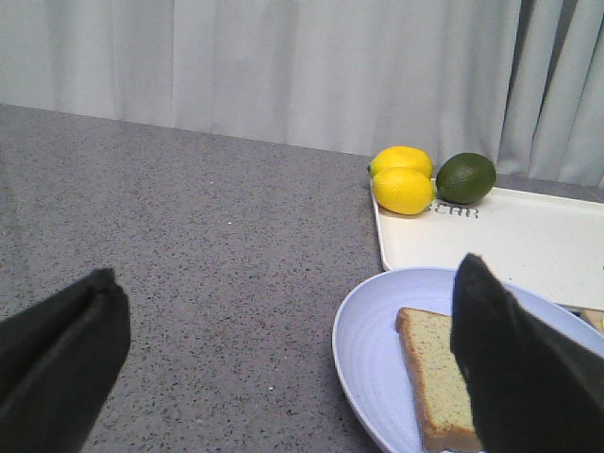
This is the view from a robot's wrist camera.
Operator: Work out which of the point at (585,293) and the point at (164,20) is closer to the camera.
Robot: the point at (585,293)
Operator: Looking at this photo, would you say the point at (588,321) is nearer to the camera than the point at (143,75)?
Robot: yes
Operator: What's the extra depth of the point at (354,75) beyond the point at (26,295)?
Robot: 0.33 m
